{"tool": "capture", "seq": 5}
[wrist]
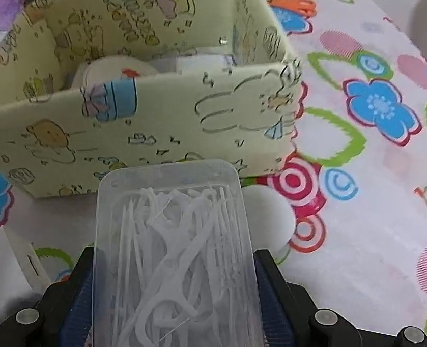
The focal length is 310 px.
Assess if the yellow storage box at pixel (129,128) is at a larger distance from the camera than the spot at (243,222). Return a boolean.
true

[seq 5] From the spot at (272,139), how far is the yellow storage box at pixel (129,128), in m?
0.084m

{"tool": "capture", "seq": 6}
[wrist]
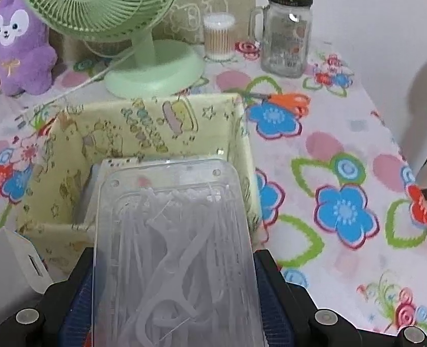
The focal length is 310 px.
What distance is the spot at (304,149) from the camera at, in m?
0.401m

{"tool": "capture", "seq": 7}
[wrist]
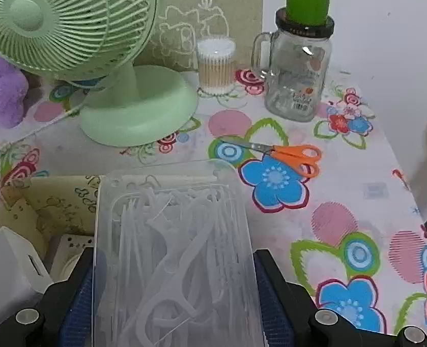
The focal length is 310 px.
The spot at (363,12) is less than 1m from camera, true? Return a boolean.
true

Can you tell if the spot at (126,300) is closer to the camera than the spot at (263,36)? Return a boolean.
true

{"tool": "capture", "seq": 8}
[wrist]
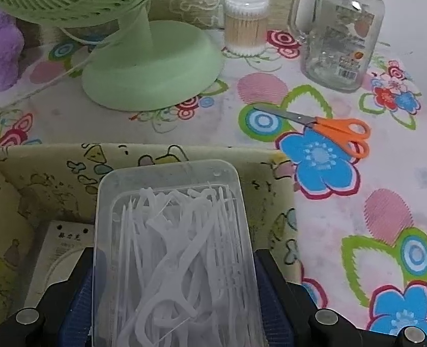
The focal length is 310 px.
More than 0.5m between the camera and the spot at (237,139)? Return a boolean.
false

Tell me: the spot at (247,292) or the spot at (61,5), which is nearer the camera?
the spot at (247,292)

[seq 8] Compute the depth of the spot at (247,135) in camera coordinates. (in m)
0.305m

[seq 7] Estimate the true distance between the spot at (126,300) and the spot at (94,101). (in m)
0.388m

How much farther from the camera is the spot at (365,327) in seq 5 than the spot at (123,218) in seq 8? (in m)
0.039m

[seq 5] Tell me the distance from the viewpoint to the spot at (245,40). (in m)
0.226m

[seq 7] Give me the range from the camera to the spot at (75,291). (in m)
0.086m

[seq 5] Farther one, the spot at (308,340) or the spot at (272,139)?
the spot at (272,139)

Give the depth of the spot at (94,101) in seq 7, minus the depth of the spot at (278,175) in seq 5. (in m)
0.201m

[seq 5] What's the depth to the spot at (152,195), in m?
0.130m

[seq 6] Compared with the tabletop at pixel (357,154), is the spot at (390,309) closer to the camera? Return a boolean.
true

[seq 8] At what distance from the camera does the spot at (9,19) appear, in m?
0.323m

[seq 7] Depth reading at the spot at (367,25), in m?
0.458m

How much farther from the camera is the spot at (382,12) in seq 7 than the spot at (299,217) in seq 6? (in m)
0.098m

